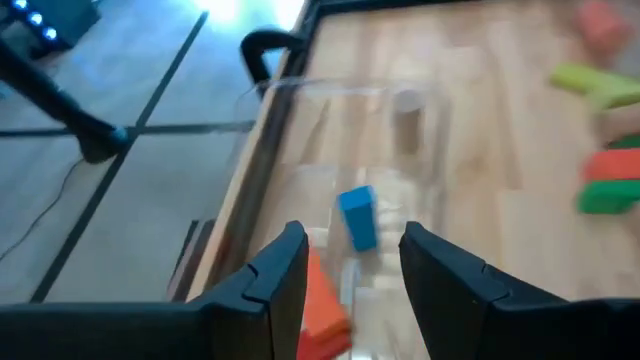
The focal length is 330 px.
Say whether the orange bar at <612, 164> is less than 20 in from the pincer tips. Yes.
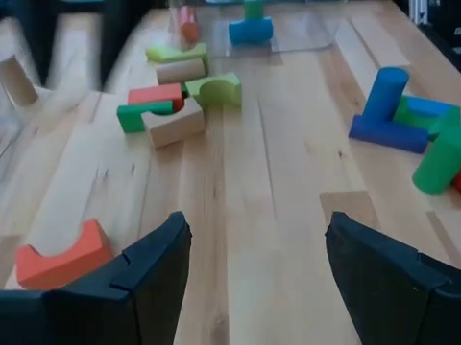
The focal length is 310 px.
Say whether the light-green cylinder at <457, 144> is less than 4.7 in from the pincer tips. No.
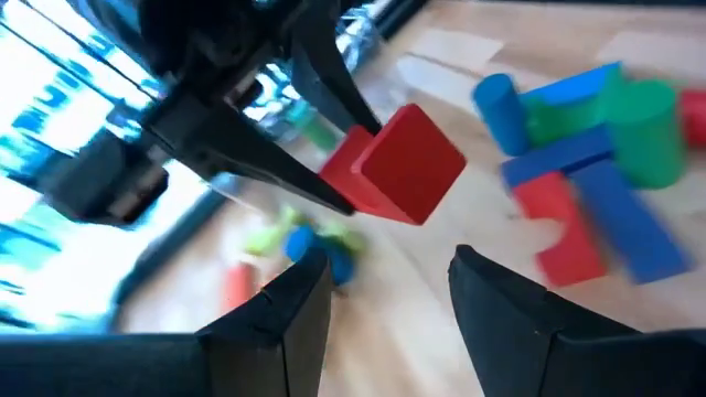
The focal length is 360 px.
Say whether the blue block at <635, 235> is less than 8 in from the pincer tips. Yes.
